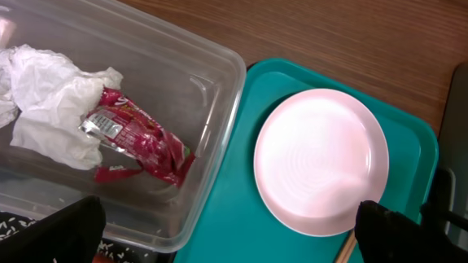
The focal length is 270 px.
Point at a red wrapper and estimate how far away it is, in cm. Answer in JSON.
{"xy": [117, 123], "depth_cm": 25.0}
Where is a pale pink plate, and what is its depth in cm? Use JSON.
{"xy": [321, 161], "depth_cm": 35.2}
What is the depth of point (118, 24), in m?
0.30
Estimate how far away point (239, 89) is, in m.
0.23
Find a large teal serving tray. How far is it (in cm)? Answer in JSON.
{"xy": [240, 235], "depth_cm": 33.2}
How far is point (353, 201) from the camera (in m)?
0.35
